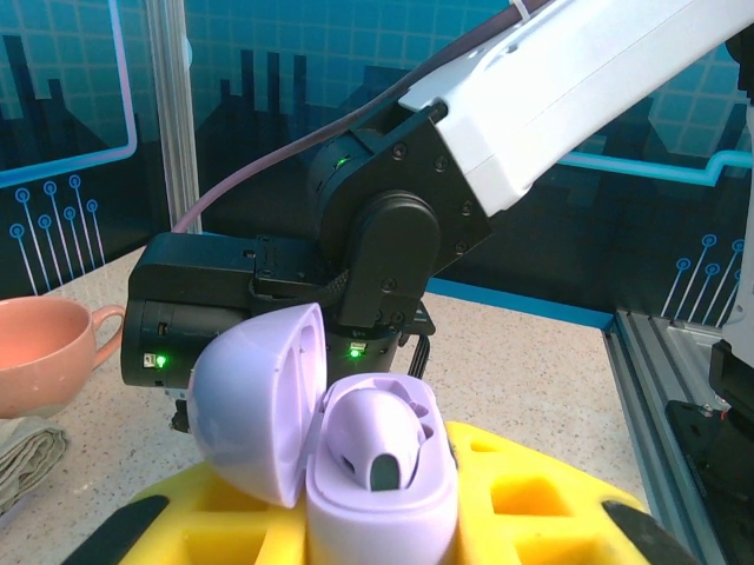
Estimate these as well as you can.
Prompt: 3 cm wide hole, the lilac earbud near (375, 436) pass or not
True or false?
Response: true

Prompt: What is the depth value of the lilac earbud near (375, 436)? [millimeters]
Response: 58 mm

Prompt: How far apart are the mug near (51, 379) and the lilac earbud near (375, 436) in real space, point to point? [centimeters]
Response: 41.2 cm

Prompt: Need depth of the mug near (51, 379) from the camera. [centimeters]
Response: 36.8 cm

